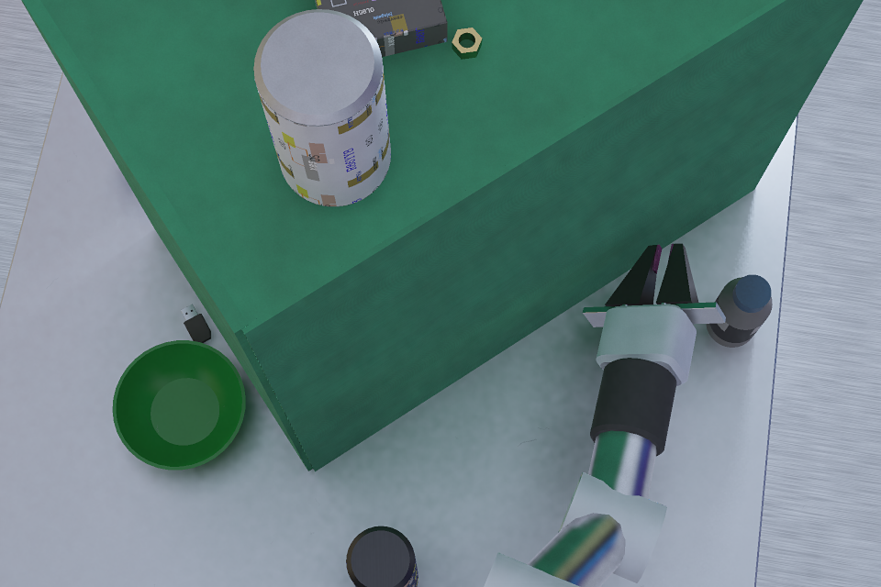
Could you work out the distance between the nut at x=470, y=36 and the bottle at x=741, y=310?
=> 44.0 centimeters
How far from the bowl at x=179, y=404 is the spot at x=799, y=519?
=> 115.4 centimeters
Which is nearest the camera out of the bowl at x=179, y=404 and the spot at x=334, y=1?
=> the spot at x=334, y=1
